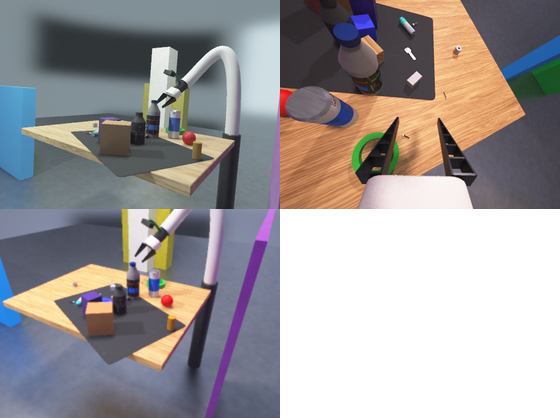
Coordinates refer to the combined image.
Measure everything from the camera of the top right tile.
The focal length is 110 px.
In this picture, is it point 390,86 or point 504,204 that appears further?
point 504,204

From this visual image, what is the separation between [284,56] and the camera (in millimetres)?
273

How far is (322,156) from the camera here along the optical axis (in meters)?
0.240

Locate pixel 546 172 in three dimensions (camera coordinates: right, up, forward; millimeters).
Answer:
(1330, -719, 1110)

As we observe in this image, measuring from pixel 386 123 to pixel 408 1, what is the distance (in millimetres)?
500

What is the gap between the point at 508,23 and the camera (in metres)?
1.687

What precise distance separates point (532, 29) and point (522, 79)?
1.195 meters

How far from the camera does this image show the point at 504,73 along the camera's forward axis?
109.4 centimetres

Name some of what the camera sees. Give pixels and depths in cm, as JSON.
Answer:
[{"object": "key", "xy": [409, 52], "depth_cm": 36.4}, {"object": "bolt", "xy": [405, 136], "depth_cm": 29.0}, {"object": "can", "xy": [319, 107], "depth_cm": 14.9}, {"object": "block", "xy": [414, 79], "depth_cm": 31.6}, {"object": "bottle", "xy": [358, 59], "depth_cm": 17.1}]

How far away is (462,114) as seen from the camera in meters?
0.354

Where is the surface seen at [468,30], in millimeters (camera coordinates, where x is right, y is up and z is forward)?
(217, 332, 474)

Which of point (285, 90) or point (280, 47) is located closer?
point (285, 90)

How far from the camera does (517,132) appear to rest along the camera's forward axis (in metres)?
1.156

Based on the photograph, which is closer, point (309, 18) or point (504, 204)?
point (309, 18)

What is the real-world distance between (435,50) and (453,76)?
118mm

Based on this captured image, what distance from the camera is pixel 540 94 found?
1.416 m

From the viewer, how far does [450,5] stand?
0.491 m

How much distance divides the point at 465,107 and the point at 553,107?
6.341ft
